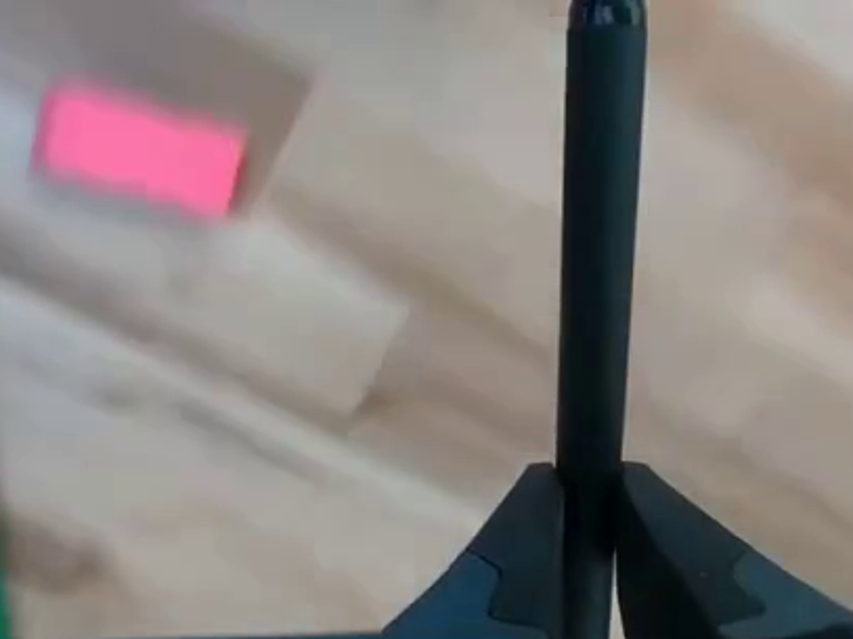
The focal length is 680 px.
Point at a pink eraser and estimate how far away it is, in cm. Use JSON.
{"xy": [149, 153], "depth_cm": 17.3}
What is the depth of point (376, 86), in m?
0.18
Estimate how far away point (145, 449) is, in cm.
18.4
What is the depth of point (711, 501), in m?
0.21
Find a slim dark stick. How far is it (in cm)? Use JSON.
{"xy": [606, 38], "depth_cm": 8.3}
